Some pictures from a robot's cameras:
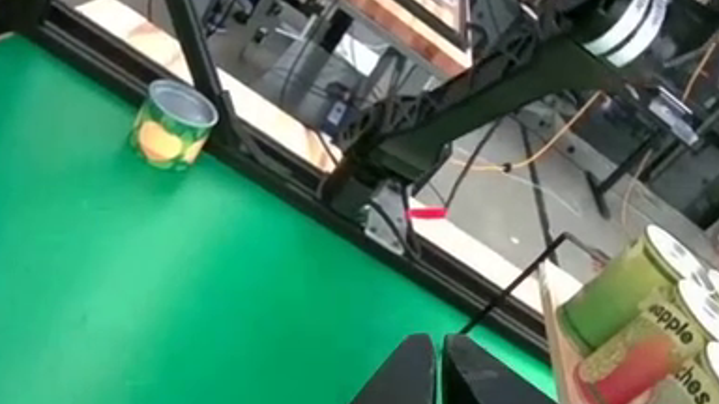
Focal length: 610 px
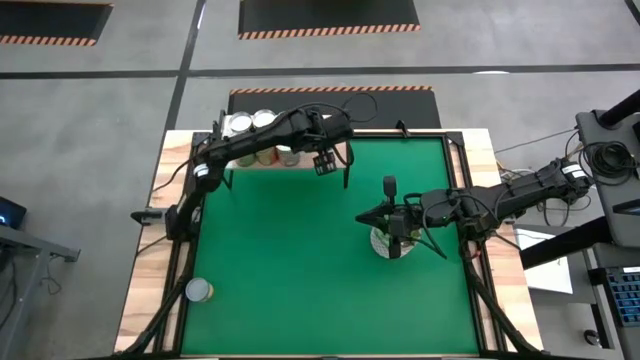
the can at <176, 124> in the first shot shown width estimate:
6 cm
